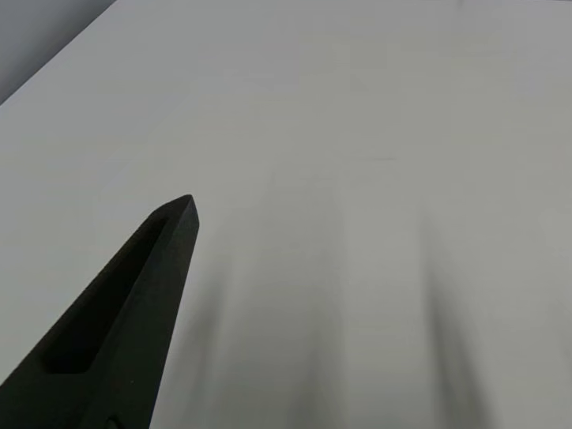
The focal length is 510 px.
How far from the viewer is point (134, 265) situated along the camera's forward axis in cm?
10.4

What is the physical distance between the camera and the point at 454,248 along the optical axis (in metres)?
0.260

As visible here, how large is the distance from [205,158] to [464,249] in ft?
0.565

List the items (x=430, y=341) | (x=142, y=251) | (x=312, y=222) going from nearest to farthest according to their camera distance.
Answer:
(x=142, y=251)
(x=430, y=341)
(x=312, y=222)

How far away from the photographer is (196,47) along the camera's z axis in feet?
1.561

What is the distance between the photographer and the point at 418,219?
0.913 ft

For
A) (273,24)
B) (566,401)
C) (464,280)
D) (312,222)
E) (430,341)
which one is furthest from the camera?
(273,24)

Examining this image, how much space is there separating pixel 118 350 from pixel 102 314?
1.3cm

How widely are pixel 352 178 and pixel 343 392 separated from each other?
14.5 centimetres

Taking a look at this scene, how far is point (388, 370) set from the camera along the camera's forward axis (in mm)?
207

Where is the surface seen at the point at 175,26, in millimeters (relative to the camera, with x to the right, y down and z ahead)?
(-103, -180, 514)

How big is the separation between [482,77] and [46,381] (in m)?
0.414

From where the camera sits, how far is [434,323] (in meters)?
0.223

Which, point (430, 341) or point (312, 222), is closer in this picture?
point (430, 341)

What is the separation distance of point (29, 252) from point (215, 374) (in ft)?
0.420

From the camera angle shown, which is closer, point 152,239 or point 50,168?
point 152,239

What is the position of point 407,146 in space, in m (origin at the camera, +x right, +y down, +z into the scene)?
(0.082, -0.046, 0.337)

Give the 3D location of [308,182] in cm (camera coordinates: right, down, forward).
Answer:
(1.5, -1.9, 31.1)

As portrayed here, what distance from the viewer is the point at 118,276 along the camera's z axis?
0.100 meters

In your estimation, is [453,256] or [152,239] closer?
[152,239]

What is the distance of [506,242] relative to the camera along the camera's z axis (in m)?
0.260

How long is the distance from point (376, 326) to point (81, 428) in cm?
16.9

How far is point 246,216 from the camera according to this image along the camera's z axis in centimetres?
29.0
